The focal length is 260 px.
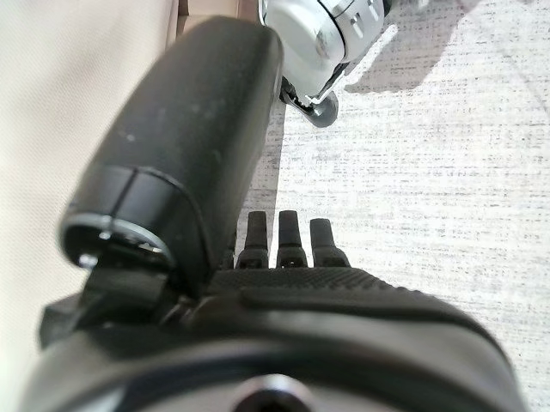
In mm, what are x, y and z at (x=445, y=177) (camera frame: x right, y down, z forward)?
(360, -51, 491)

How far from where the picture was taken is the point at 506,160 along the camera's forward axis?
46.3 cm

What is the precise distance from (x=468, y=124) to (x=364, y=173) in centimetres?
19.3

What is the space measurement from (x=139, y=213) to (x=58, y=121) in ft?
1.196

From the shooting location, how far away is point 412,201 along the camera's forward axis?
1.676 ft

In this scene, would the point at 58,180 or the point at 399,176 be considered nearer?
the point at 58,180

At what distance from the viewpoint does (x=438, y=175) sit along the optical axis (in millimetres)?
494

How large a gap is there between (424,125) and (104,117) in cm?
54.1

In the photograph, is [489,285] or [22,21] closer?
[22,21]

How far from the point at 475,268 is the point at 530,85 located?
0.338 m

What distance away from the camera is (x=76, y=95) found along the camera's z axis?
0.329 metres

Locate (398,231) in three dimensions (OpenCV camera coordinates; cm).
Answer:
(29.0, 5.5, 52.5)

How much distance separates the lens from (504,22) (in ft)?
1.437

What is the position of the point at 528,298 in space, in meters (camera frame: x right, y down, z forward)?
(0.515, 0.178, 0.480)

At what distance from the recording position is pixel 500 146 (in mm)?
463

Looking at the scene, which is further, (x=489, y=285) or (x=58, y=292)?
(x=489, y=285)

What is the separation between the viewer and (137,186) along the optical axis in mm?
55

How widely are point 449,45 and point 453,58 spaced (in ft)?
0.084

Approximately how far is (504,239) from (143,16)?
705 millimetres

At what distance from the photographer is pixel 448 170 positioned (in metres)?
0.489

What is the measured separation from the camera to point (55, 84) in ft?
1.037
